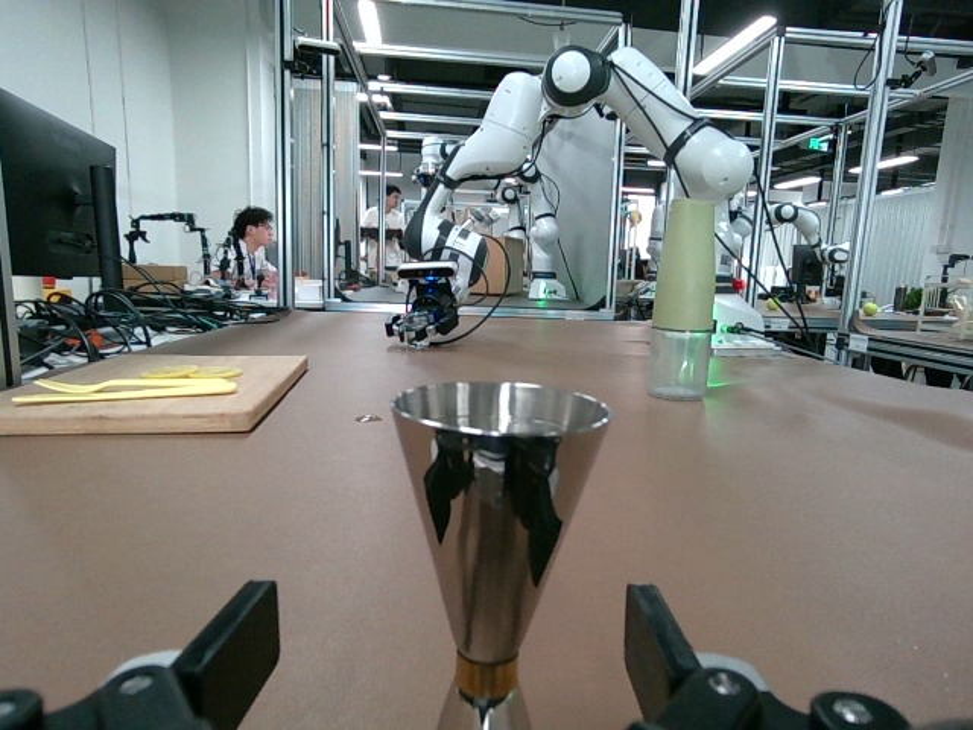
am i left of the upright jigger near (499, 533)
yes
